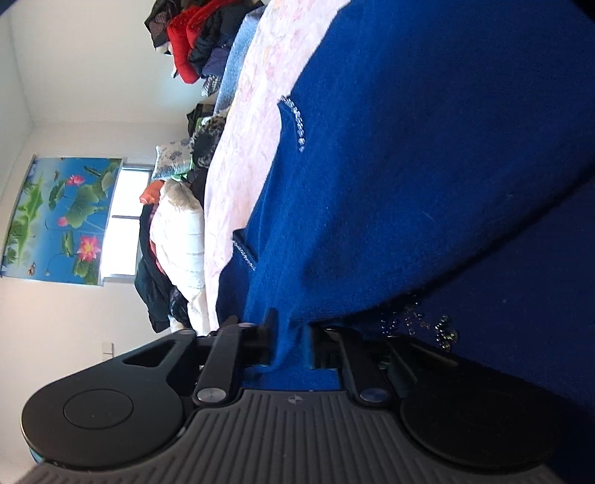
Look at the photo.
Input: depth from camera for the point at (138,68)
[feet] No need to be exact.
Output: 6 ft
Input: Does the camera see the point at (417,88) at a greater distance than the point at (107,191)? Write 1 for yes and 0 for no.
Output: 0
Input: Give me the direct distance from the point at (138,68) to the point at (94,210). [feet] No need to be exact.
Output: 4 ft
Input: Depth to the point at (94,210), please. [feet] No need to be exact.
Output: 6 ft
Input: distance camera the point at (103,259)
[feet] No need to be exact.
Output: 6 ft
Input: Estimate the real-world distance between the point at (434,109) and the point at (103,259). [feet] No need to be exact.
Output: 8 ft
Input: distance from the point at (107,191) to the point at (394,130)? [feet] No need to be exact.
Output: 9 ft
